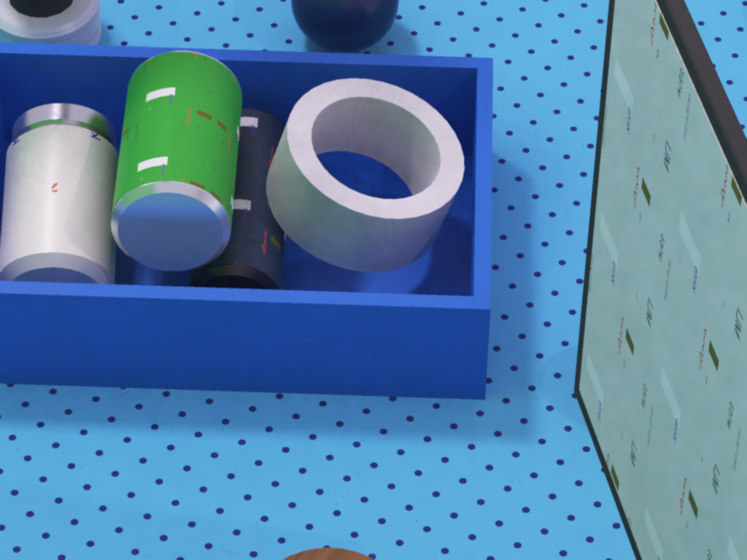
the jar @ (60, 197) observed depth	5.7 ft
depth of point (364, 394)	5.7 ft
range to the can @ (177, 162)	5.6 ft
